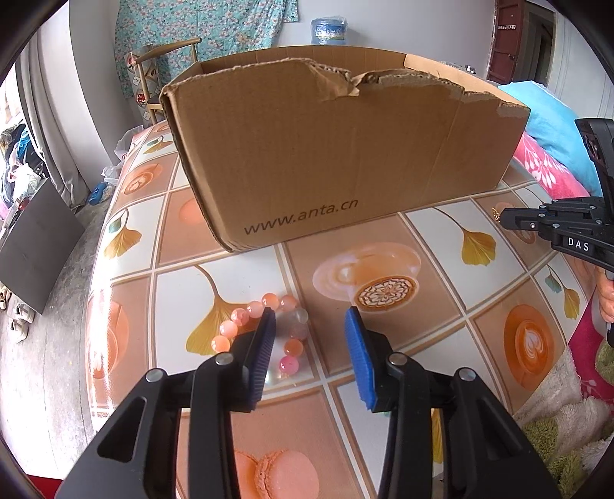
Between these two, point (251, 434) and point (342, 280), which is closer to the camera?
point (251, 434)

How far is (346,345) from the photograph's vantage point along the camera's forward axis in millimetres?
117

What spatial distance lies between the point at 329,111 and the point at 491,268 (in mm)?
160

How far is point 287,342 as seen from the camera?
0.374 feet

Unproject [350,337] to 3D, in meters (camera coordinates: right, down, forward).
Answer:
(0.020, 0.036, 0.102)

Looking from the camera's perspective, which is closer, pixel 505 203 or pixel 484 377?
pixel 484 377

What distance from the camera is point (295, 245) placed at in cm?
15.7

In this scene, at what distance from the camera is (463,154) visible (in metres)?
0.140

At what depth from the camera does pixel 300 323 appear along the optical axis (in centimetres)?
12.3

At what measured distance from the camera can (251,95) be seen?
7.5cm

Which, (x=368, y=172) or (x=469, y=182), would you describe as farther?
(x=469, y=182)

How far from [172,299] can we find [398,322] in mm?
138

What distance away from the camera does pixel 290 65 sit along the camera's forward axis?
0.226ft

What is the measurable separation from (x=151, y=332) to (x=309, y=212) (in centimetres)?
12.5

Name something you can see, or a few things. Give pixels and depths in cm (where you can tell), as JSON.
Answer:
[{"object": "torn cardboard box", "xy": [338, 153], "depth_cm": 11.3}, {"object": "pink bead bracelet", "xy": [270, 301]}]

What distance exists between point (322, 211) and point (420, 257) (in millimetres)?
74

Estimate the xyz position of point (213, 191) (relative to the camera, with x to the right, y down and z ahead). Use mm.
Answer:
(-46, -33, 108)

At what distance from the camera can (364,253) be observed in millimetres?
152
